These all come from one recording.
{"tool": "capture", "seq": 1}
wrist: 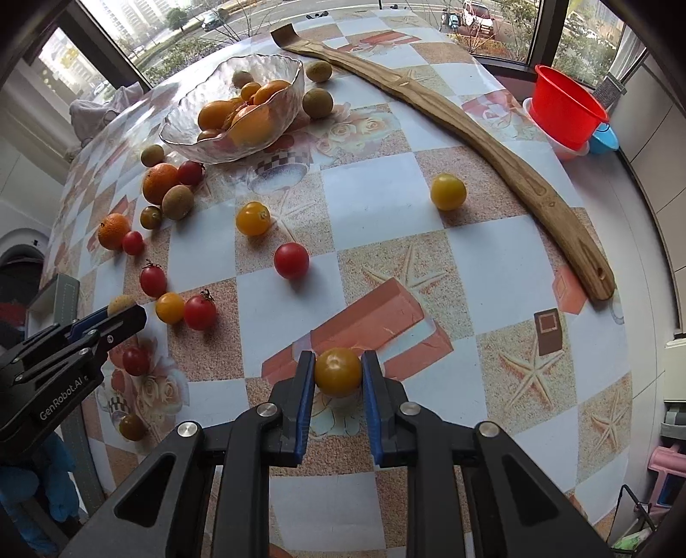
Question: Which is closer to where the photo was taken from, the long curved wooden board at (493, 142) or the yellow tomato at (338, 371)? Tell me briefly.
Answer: Should be the yellow tomato.

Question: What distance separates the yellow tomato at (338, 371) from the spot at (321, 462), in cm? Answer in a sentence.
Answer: The distance is about 6.4cm.

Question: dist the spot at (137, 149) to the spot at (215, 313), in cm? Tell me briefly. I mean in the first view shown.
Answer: Around 30.2cm, point to point.

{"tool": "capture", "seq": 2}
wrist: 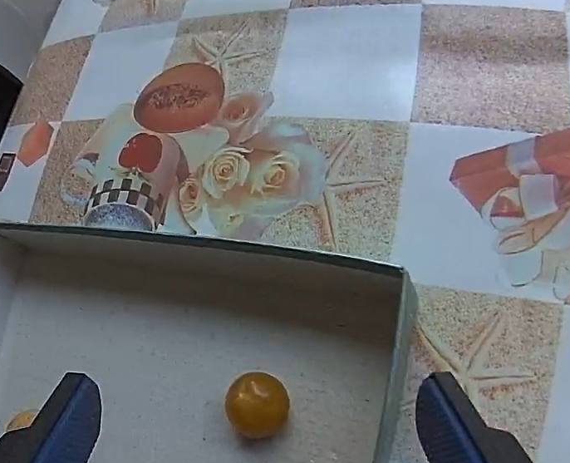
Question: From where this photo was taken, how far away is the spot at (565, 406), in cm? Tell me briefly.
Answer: Approximately 14.7cm.

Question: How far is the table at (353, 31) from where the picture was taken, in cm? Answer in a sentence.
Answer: The table at (353, 31) sits about 22.1cm away.

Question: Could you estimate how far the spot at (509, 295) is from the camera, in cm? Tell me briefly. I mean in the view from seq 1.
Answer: 12.7cm from the camera.

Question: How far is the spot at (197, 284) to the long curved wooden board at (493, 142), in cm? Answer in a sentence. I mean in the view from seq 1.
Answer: It's about 23.2cm.

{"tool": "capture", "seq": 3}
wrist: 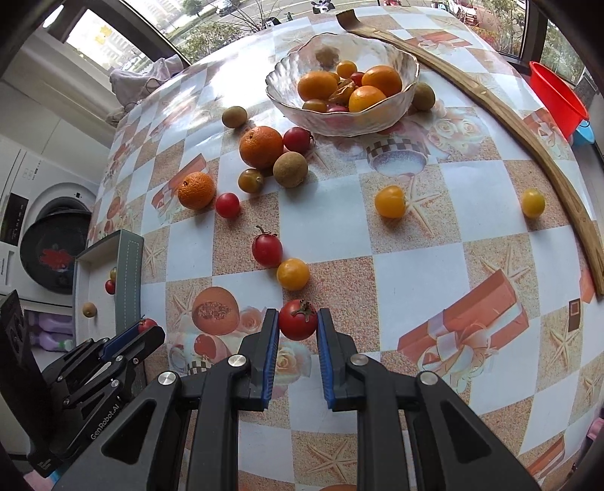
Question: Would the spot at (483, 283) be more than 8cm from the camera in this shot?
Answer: yes

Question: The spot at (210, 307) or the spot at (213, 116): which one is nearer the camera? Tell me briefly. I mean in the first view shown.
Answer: The spot at (210, 307), I think.

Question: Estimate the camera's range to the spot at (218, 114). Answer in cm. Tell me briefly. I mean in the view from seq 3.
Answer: Estimated at 24.2cm.

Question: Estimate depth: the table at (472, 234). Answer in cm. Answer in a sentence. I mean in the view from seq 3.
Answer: It's roughly 12.6cm from the lens.

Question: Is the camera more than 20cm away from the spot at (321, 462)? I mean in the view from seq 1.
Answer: no

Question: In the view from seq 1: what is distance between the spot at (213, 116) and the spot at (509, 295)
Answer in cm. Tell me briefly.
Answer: Straight line: 26.1cm.

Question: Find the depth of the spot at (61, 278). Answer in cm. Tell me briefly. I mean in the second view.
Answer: Close to 23.6cm.

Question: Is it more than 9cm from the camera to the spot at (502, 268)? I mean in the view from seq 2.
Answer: yes

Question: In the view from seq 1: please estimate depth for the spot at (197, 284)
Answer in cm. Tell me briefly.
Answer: Roughly 16.6cm from the viewpoint.

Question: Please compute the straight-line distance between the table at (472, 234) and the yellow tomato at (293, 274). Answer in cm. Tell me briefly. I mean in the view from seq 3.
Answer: Around 12.8cm, point to point.

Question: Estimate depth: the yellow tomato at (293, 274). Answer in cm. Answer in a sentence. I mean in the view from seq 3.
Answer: It's roughly 14.9cm from the lens.

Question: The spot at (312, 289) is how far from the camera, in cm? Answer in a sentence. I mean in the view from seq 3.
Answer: The camera is 15.9cm from the spot at (312, 289).

